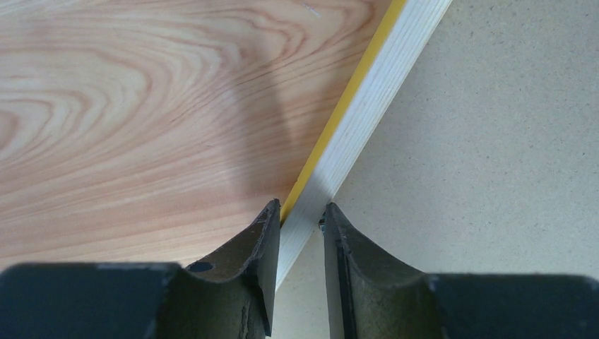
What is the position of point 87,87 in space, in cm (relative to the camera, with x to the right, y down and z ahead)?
(-9.7, -3.8, 13.5)

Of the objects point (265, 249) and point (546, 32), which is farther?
point (546, 32)

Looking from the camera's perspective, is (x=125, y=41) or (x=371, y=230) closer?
(x=125, y=41)

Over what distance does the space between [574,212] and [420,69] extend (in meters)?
0.114

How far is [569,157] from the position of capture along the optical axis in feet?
0.474

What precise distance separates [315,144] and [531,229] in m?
0.124

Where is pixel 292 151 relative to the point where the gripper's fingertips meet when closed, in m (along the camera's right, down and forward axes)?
(-0.005, -0.028, 0.001)

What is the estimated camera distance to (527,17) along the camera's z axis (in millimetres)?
122

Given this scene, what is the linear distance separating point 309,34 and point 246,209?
0.092 metres

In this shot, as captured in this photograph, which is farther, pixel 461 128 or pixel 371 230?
pixel 371 230

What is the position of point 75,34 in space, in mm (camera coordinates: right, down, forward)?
(-96, -57, 126)

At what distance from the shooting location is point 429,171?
0.148 metres

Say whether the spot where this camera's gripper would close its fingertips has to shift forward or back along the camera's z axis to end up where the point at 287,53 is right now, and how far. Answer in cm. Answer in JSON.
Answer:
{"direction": "back", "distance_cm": 1.9}

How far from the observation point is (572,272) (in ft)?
0.558

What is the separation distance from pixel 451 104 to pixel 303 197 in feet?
0.256

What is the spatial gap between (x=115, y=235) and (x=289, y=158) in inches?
4.31

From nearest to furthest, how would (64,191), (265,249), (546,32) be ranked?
(265,249) < (546,32) < (64,191)

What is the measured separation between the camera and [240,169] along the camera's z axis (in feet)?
0.505

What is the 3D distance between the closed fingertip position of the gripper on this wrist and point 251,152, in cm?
3.7

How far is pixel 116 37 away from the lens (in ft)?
0.415

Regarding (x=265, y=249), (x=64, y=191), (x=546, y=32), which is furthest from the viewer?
(x=64, y=191)

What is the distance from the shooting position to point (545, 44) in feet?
0.412

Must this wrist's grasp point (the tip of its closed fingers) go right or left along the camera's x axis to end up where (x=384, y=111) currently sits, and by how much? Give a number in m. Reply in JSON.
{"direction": "right", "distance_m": 0.033}

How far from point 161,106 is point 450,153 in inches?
5.37

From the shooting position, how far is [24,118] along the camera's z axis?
0.461 feet

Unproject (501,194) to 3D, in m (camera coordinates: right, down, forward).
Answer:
(0.099, 0.011, 0.153)

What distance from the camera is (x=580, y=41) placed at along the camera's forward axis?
0.411 feet
